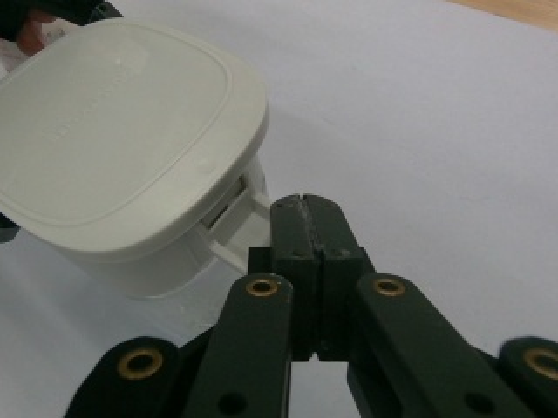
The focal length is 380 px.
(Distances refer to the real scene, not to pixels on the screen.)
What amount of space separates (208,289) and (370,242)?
0.088 m

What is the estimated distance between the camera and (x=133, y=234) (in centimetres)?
8.9

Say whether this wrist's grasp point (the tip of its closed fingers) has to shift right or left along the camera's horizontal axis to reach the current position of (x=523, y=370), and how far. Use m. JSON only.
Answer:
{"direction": "right", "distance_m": 0.029}

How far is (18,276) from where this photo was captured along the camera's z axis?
21.2 cm

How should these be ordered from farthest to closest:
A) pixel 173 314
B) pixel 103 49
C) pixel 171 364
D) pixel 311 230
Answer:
pixel 173 314, pixel 103 49, pixel 311 230, pixel 171 364

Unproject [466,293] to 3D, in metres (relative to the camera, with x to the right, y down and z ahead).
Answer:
(0.089, 0.040, 0.180)

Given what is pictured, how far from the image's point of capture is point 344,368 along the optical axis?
0.169 metres

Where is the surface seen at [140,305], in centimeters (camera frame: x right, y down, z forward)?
(-7.2, 5.0, 19.4)

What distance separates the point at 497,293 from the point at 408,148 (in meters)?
0.094

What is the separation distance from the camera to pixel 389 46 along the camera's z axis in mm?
280

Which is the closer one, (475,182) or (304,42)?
(475,182)

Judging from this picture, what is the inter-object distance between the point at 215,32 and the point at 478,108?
0.690 feet

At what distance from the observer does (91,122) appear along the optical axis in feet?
0.354

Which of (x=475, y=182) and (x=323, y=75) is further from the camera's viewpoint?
(x=323, y=75)

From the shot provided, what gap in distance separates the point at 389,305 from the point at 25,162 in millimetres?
101

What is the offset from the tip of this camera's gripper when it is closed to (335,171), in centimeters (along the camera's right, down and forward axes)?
(2.7, -2.9, 11.3)

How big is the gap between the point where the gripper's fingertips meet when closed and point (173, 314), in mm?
109

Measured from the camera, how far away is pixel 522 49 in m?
0.263

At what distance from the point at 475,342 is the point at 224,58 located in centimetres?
15.7

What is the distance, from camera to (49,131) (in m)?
0.108

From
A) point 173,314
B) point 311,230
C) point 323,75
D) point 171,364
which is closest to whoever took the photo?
point 171,364

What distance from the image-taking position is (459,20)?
0.941ft

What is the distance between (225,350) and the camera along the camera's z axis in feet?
0.181

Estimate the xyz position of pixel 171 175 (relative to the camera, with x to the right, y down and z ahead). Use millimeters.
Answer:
(-27, -9, 96)

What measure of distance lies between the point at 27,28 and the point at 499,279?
0.244 meters

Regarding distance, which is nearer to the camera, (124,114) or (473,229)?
(124,114)

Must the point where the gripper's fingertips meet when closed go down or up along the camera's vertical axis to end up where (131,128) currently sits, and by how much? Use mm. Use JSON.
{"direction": "up", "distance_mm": 29}
